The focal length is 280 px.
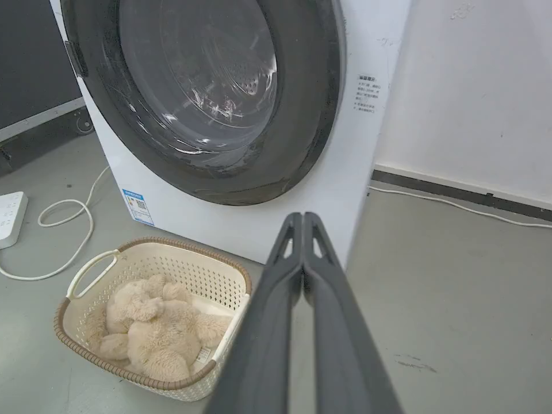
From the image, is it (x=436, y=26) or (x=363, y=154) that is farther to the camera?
(x=436, y=26)

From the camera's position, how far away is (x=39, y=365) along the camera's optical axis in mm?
562

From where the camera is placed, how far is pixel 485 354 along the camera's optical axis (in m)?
0.555

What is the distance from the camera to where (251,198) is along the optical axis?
51.3 cm

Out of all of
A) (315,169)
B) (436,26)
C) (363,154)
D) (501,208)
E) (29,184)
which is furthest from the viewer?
(29,184)

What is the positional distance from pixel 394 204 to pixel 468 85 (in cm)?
41.1

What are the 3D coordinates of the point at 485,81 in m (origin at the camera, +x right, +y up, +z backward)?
(0.571, 0.343, -0.717)

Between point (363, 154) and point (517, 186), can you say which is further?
point (517, 186)

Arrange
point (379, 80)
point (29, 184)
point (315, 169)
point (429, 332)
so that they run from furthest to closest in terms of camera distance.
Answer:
point (29, 184), point (429, 332), point (315, 169), point (379, 80)

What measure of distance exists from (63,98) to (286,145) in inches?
46.60

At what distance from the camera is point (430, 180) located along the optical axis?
36.87 inches

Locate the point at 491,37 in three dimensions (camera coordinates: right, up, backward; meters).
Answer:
(0.548, 0.433, -0.657)

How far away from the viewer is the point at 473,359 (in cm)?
54.9

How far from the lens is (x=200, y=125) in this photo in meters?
0.573

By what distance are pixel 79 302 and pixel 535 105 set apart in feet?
3.807

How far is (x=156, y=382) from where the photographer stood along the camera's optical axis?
0.406m

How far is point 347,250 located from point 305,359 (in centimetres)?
22.6

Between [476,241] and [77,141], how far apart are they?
160.2cm

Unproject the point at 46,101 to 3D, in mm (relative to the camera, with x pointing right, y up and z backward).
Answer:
(-874, 403, -1103)

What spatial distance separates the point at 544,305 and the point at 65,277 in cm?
118.2

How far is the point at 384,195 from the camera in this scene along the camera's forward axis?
0.977 metres

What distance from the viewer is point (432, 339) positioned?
0.586 metres
